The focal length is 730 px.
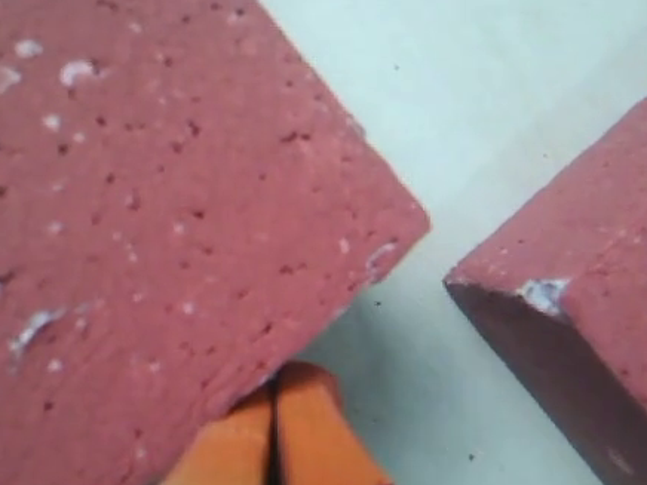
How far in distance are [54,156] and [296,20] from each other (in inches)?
3.21

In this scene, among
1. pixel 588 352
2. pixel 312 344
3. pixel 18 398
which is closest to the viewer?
pixel 18 398

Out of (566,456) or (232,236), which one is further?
(566,456)

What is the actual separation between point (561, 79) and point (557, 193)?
30mm

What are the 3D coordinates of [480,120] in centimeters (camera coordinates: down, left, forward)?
(-2.8, -3.6, 17.2)

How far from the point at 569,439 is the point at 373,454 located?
0.147 ft

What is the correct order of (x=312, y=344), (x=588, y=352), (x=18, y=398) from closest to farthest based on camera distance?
(x=18, y=398) → (x=588, y=352) → (x=312, y=344)

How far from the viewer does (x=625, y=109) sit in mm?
179

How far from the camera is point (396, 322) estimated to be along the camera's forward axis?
166 millimetres

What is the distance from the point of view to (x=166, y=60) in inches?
4.11

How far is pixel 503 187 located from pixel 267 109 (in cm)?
8.3

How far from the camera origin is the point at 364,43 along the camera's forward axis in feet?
0.55

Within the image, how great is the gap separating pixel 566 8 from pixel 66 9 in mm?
122

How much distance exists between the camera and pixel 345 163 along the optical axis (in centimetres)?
10.9

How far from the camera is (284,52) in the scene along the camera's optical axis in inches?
4.24

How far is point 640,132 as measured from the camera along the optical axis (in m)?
0.16

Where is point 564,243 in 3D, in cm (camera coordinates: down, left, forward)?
(0.0, -4.4, 13.9)

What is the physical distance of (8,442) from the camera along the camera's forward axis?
9.8cm

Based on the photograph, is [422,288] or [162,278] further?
[422,288]

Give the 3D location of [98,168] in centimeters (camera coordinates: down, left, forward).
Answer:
(-1.1, 3.2, 10.2)

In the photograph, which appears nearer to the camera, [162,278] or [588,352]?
[162,278]

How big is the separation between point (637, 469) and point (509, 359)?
32 mm

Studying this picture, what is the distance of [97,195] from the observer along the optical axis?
10.2 centimetres
